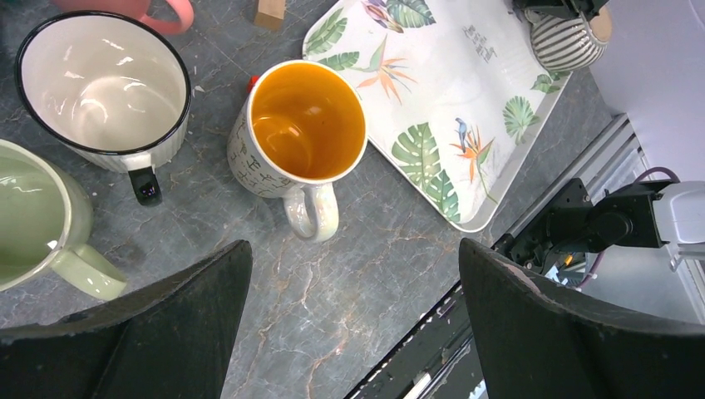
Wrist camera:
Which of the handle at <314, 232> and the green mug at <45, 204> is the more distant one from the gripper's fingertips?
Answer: the green mug
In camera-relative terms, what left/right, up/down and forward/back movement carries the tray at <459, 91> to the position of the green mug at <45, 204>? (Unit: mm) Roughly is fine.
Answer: left by 368mm, then down by 142mm, then back by 189mm
